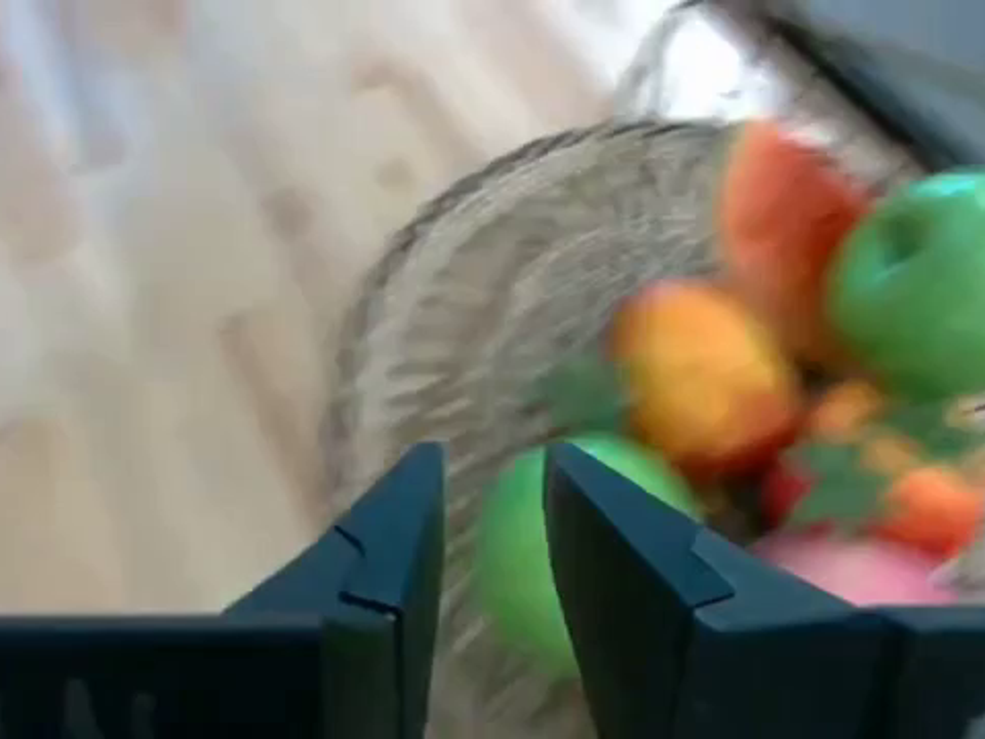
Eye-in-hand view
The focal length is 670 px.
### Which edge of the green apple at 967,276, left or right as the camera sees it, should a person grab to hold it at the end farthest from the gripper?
right

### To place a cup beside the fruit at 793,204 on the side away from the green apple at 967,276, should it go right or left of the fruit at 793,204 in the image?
left

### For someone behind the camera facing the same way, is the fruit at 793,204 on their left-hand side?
no

